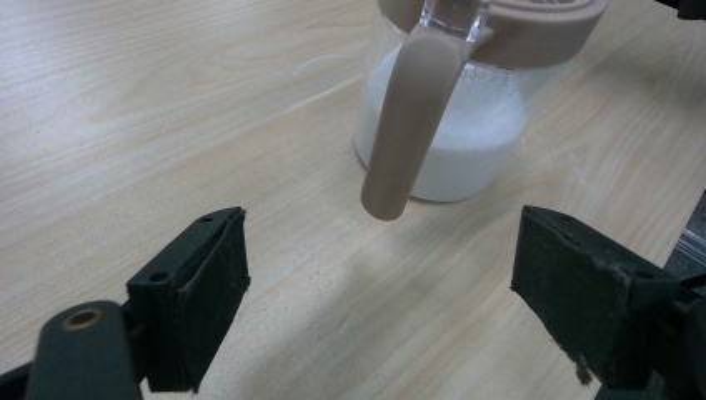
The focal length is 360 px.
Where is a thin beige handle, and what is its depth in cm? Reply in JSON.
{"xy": [435, 52], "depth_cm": 9.7}
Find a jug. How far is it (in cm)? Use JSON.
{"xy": [467, 55], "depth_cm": 9.9}
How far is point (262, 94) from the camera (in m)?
0.215
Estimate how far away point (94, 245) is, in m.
0.144
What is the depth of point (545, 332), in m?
0.145
